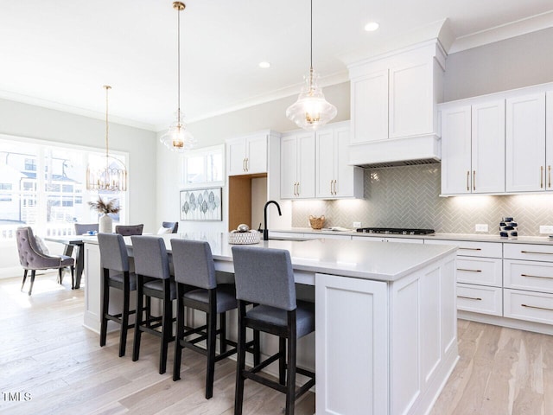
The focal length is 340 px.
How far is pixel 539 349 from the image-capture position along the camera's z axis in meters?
2.85

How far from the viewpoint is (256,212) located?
616 centimetres

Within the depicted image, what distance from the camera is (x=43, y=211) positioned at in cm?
615

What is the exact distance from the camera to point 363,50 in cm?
412

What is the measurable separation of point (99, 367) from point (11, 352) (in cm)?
92

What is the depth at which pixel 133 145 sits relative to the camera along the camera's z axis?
294 inches

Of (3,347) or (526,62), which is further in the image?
(526,62)

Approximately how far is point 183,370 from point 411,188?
3427mm

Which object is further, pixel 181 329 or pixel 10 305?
pixel 10 305

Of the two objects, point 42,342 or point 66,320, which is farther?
point 66,320

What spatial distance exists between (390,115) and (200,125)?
4271 millimetres

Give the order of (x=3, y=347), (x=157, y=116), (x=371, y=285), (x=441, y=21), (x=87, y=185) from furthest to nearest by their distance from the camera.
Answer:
1. (x=157, y=116)
2. (x=87, y=185)
3. (x=441, y=21)
4. (x=3, y=347)
5. (x=371, y=285)

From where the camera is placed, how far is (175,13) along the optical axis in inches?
133

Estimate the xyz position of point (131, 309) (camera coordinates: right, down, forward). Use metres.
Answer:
(-1.42, 1.00, 3.30)

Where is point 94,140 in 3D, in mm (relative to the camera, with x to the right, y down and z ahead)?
(-3675, -1353, 6797)

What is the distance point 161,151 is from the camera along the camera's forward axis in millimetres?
7797

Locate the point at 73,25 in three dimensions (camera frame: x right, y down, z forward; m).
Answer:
(-2.16, -1.94, 3.59)

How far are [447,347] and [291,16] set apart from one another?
331 centimetres

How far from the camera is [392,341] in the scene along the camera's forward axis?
5.08 ft

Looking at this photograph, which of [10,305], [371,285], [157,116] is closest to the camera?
[371,285]

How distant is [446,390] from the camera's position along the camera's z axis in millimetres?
2205

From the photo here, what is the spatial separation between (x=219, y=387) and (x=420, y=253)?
62.6 inches

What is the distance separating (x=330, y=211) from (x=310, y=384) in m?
3.47
